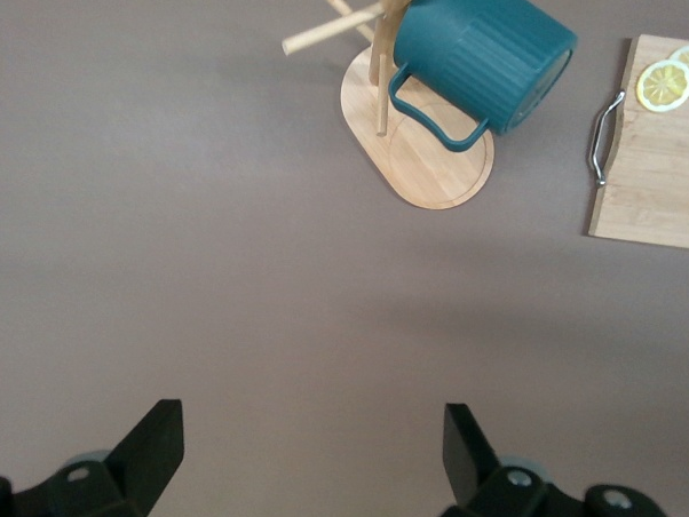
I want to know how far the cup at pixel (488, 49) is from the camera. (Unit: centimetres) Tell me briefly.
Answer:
The cup at pixel (488, 49) lies at roughly 28.1 cm from the camera.
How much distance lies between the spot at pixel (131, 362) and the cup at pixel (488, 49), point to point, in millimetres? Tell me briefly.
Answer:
The distance from the spot at pixel (131, 362) to the cup at pixel (488, 49) is 575 mm.
